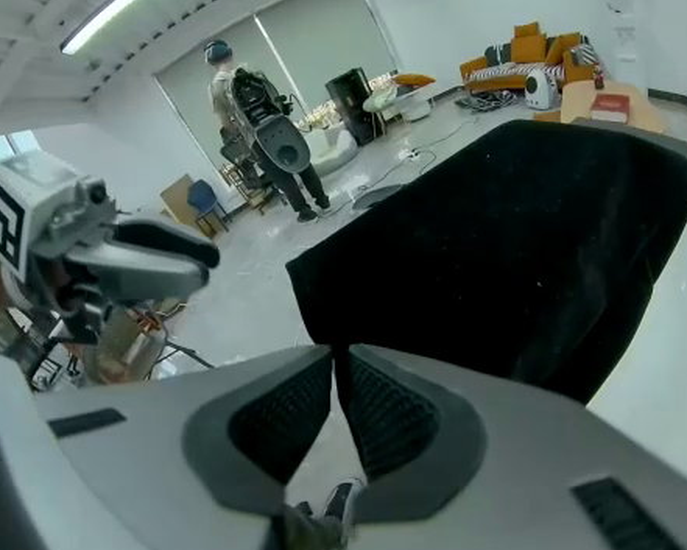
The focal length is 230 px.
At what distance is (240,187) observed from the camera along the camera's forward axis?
122.09 inches

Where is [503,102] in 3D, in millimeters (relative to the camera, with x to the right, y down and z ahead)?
(1982, -1979, 2013)

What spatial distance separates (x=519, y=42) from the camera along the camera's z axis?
1.640 meters

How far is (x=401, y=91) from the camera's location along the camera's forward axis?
8.737 ft

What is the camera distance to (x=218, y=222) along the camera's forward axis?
328.7 centimetres

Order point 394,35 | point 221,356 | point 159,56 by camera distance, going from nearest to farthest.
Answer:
point 221,356 < point 159,56 < point 394,35

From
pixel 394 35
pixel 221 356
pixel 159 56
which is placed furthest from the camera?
pixel 394 35

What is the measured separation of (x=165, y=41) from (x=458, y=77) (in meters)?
4.709

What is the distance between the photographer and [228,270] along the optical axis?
2.340 m

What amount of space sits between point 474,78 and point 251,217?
12.448 ft

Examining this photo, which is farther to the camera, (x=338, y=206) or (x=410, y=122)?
(x=410, y=122)

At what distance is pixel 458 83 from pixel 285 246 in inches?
157.39

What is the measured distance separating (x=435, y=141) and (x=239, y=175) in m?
2.450

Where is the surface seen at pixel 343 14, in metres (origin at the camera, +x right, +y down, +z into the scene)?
(0.038, -3.995, 2.284)

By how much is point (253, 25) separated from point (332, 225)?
11.086 ft

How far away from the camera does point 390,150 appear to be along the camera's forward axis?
2.560 meters

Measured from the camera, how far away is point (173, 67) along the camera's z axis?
2.072m

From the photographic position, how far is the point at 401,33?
2.515 meters

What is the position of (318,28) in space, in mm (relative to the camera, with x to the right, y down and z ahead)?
(-361, -3710, 2362)

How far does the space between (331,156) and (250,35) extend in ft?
7.648

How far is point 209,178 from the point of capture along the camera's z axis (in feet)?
10.343

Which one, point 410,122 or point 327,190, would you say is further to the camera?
point 410,122

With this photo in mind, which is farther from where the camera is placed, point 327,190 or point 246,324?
point 327,190
